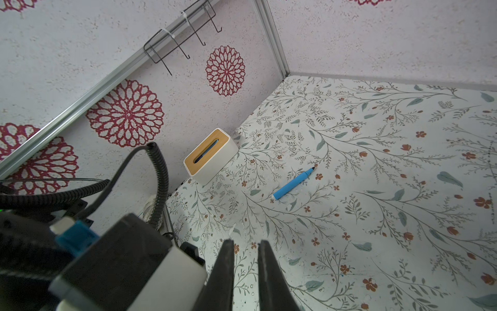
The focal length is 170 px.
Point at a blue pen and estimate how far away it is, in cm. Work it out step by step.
Position in the image: (306, 174)
Edge pixels: (273, 198), (314, 168)
Size in the image = sqrt((314 - 273)**2 + (198 - 168)**2) = 51 px
True size ~ 12.0 cm
Depth = focal length * true size / size in the image = 170 * 12.0 / 51 = 40.0 cm
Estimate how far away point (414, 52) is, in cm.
42.8
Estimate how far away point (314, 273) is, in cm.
30.5
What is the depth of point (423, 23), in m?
0.383
